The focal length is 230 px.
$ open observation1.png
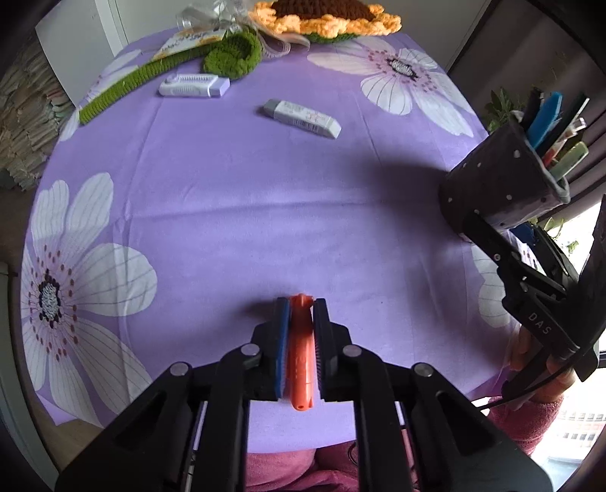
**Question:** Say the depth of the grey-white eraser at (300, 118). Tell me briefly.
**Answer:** Estimated at 0.162 meters.

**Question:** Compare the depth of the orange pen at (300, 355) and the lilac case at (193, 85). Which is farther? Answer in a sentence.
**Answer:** The lilac case, it's more distant.

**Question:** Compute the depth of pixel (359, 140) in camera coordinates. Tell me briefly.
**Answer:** Somewhere near 0.174 meters.

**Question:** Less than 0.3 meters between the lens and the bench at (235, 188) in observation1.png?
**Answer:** Yes

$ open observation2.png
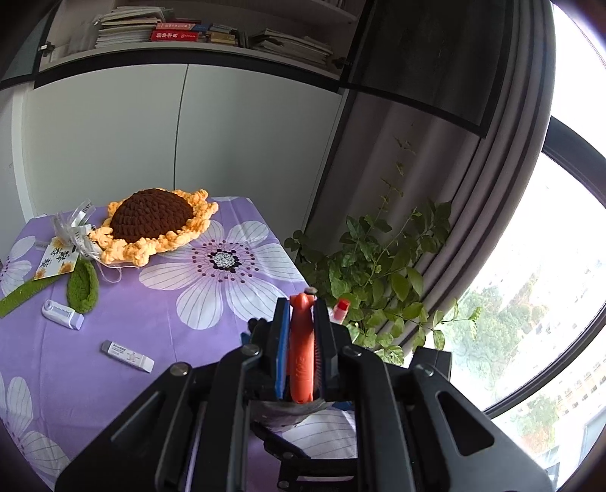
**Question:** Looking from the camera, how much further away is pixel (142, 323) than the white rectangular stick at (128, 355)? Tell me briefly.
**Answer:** 0.045 meters farther.

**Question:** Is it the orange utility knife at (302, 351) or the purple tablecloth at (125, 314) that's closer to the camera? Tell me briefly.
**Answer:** Going with the orange utility knife.

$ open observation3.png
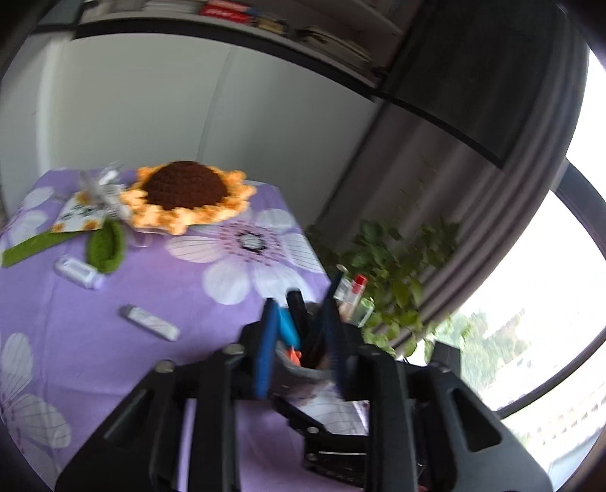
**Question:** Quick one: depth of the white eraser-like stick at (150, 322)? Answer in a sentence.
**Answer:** I'd say 0.190 meters.

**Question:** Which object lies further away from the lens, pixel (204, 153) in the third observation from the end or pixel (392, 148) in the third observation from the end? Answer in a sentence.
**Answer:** It would be pixel (392, 148) in the third observation from the end.

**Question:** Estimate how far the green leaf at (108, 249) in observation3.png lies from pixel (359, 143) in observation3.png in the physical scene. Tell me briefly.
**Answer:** Around 0.847 meters, point to point.

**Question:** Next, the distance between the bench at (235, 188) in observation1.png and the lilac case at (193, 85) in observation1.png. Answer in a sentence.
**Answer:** That's roughly 0.125 meters.

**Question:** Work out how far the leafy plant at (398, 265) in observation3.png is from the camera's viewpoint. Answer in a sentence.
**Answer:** I'd say 0.630 meters.

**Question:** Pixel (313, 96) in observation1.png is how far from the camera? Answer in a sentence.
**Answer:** It's 0.184 meters away.

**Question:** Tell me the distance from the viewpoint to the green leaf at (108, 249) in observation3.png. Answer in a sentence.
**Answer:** I'd estimate 0.209 meters.

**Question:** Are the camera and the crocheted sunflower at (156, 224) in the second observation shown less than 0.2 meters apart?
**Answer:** No

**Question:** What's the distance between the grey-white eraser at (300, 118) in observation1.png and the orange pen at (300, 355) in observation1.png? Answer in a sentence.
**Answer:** I get 0.165 meters.

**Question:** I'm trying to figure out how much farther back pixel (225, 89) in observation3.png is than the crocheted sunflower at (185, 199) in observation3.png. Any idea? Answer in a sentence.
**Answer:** My estimate is 0.218 meters.

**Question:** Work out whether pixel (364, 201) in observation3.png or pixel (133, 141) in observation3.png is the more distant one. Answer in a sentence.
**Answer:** Pixel (364, 201) in observation3.png is deeper.

